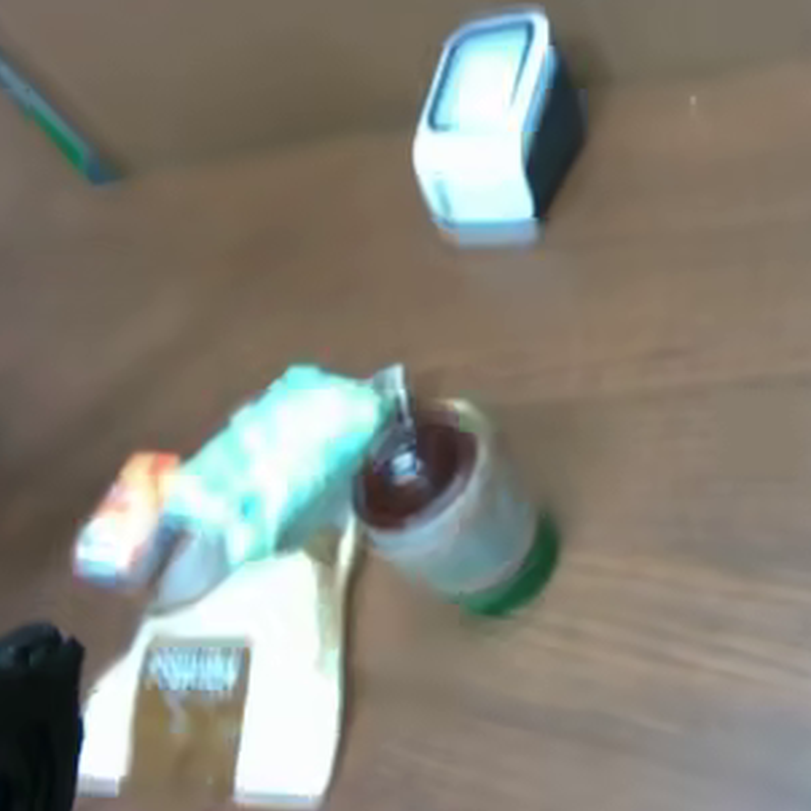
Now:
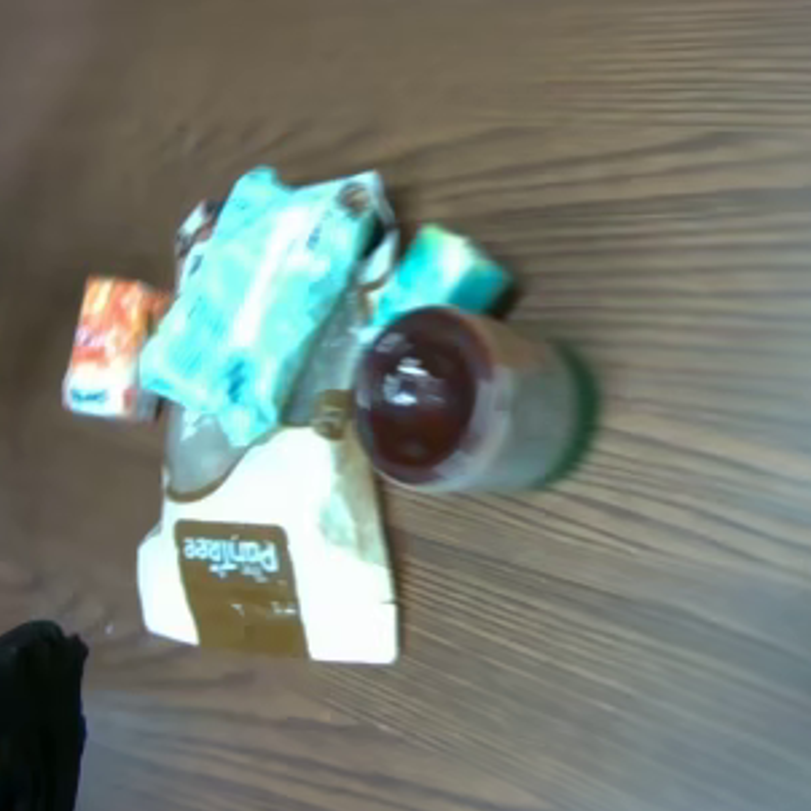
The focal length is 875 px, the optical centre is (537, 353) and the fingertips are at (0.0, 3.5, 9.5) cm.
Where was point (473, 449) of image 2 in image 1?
[447, 500]
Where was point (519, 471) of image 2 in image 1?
[485, 554]
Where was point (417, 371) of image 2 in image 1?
[408, 460]
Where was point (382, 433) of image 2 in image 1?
[372, 494]
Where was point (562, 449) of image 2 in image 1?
[524, 565]
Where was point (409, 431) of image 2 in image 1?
[396, 490]
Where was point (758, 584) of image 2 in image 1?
[717, 694]
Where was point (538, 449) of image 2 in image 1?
[504, 539]
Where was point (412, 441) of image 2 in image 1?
[397, 498]
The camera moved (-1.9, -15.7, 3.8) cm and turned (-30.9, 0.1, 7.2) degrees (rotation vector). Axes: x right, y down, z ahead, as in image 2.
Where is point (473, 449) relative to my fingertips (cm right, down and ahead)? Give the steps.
In image 1: (447, 500)
Lens distortion: small
Corrected for the turn = (447, 500) rotated by (30.9, -0.1, -7.2) degrees = (429, 23)
Disparity in y = 23 - 449 = -426 px
Pixels from centre = 23 - 353 = -330 px
Depth = (focal length · move down - pixels from centre · move ahead) / disparity = (875 · (-15.7) - (-330) · 3.8) / (-426) = (-13737.5 - (-1254)) / (-426) = -12483.5 / (-426) = 29.3 cm
Right of the camera = (x - centre x) · depth / focal length = (473 - 537) · 29.3 / 875 = -2.1 cm
Down from the camera = (y - centre y) · depth / focal length = (449 - 353) · 29.3 / 875 = 3.2 cm
Offset = (right, down, depth) - fingertips = (-2.1, 3.2, 29.3) - (0.0, 3.5, 9.5) = (-2.1, -0.3, 19.8) cm
Between the fingers? no
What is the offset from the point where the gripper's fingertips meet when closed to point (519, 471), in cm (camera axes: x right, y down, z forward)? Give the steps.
In image 1: (485, 554)
Lens distortion: small
Corrected for the turn = (485, 554) rotated by (30.9, -0.1, -7.2) degrees = (478, 76)
Disparity in y = 76 - 471 = -395 px
Pixels from centre = 76 - 353 = -277 px
Depth = (focal length · move down - pixels from centre · move ahead) / disparity = (875 · (-15.7) - (-277) · 3.8) / (-395) = (-13737.5 - (-1052.6)) / (-395) = -12684.9 / (-395) = 32.1 cm
Right of the camera = (x - centre x) · depth / focal length = (519 - 537) · 32.1 / 875 = -0.7 cm
Down from the camera = (y - centre y) · depth / focal length = (471 - 353) · 32.1 / 875 = 4.3 cm
Offset = (right, down, depth) - fingertips = (-0.7, 4.3, 32.1) - (0.0, 3.5, 9.5) = (-0.7, 0.8, 22.6) cm
Between the fingers? no
